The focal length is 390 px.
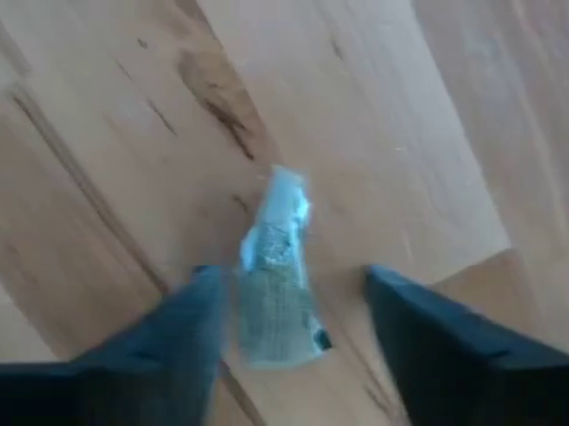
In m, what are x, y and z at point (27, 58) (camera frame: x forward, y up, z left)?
(0.076, 0.032, 0.053)

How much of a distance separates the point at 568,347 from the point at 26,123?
0.15 m

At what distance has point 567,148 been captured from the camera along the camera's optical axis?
9.2 cm

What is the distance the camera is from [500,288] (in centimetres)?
10.1

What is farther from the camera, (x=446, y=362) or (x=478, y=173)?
(x=478, y=173)

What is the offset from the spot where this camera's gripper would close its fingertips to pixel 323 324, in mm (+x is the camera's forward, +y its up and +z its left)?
(-11, -10, -5)

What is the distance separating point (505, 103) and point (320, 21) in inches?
1.77

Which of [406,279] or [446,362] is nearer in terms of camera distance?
[446,362]

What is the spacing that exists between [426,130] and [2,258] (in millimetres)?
102

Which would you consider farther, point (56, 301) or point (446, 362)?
point (56, 301)

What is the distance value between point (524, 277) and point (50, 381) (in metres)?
0.11

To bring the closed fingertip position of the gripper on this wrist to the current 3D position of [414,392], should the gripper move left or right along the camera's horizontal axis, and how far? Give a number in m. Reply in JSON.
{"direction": "right", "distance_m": 0.023}

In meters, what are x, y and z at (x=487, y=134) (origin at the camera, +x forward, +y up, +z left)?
(0.089, 0.018, -0.046)

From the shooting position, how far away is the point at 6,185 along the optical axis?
3.25 inches

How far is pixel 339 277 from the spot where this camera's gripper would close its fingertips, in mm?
16

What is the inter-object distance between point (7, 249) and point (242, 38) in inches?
2.84

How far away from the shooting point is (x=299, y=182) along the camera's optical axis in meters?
0.09

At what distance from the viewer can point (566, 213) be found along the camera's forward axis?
0.10 meters

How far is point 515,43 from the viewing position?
0.276 ft

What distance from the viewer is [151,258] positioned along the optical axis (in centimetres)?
9.0

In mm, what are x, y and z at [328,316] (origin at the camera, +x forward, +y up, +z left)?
(99, -26, -11)

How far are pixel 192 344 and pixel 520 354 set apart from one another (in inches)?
2.19

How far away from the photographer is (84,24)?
76 mm

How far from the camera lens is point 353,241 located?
94 millimetres

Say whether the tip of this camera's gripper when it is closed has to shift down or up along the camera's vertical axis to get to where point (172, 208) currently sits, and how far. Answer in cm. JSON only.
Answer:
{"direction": "up", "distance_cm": 2.0}
